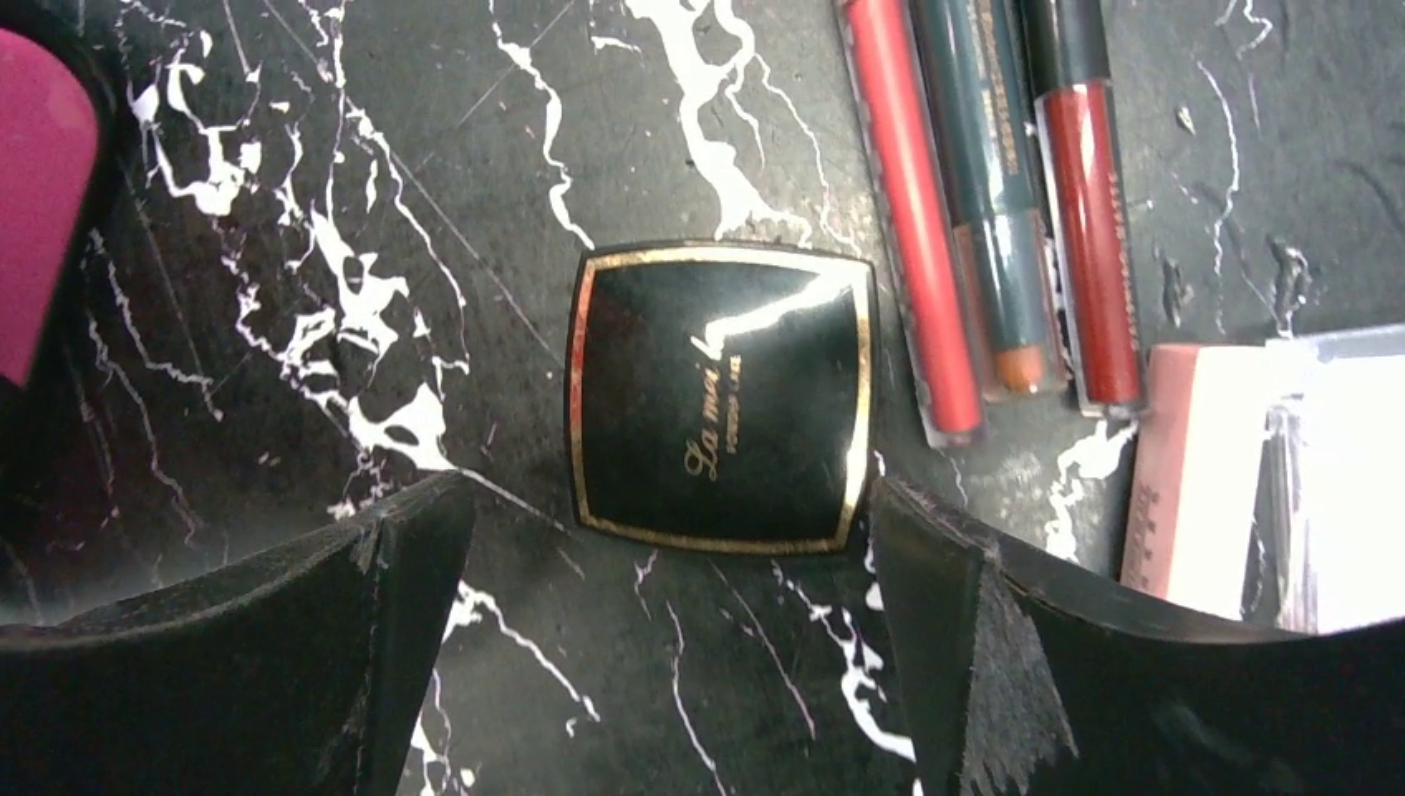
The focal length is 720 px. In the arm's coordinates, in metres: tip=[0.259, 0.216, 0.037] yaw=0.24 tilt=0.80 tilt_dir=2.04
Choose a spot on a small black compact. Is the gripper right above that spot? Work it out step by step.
Small black compact: at (724, 398)
Where the gripper would land: (672, 485)
Gap right in the image ≈ 0.012 m
Gap up in the image ≈ 0.019 m
Image right, in the arm's axes = (cos(yaw), sin(yaw)) = (cos(0.24), sin(0.24)) = (0.971, 0.238)
Image up, in the arm's axes = (-sin(yaw), cos(yaw)) = (-0.238, 0.971)
Move = gap right × image right + gap up × image up = 0.012 × (0.971, 0.238) + 0.019 × (-0.238, 0.971) = (0.007, 0.021) m
Target = tip + move = (0.259, 0.216) + (0.007, 0.021) = (0.266, 0.237) m
Length of the move = √(0.007² + 0.021²) = 0.022 m
Lined up (within 0.02 m)? 0.022 ≥ 0.02, so no
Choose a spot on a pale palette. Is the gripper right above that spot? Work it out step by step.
Pale palette: at (1226, 481)
Where the gripper would land: (672, 485)
Gap right in the image ≈ 0.106 m
Gap up in the image ≈ 0.005 m
Image right, in the arm's axes = (cos(yaw), sin(yaw)) = (cos(0.24), sin(0.24)) = (0.971, 0.238)
Image up, in the arm's axes = (-sin(yaw), cos(yaw)) = (-0.238, 0.971)
Move = gap right × image right + gap up × image up = 0.106 × (0.971, 0.238) + 0.005 × (-0.238, 0.971) = (0.102, 0.030) m
Target = tip + move = (0.259, 0.216) + (0.102, 0.030) = (0.361, 0.246) m
Length of the move = √(0.102² + 0.030²) = 0.106 m
Lined up (within 0.02 m)? 0.106 ≥ 0.02, so no
